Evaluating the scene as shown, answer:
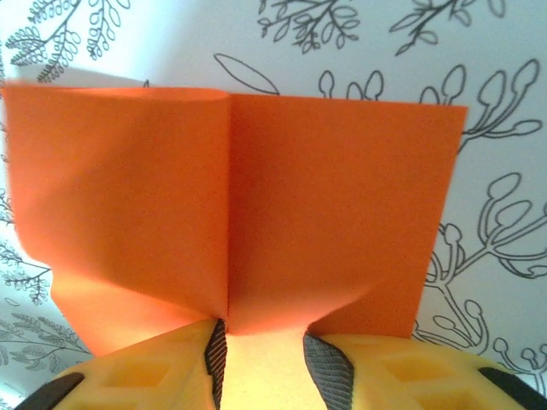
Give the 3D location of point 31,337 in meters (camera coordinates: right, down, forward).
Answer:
(-0.102, 0.056, 0.141)

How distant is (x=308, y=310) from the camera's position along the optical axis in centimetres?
8.3

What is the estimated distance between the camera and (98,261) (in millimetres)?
96

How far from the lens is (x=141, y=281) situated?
9.4 cm

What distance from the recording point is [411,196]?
0.062 m

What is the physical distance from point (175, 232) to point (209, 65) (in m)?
0.040

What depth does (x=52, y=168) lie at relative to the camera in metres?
0.087

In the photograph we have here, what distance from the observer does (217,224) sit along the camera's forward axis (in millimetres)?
79

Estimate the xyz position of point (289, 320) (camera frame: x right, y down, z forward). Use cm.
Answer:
(0.4, 3.0, 8.6)

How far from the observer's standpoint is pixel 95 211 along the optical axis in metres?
0.088

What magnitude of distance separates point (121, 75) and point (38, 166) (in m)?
0.039

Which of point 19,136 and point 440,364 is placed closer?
point 440,364

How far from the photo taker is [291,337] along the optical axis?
0.089m

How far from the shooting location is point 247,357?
3.89 inches

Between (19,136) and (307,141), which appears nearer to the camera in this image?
(307,141)

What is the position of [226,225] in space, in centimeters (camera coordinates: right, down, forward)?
(-1.1, 0.5, 7.9)

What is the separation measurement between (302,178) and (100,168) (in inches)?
1.96

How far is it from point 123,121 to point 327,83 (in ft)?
0.149

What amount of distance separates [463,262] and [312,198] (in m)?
0.032

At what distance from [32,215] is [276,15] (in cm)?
9.2
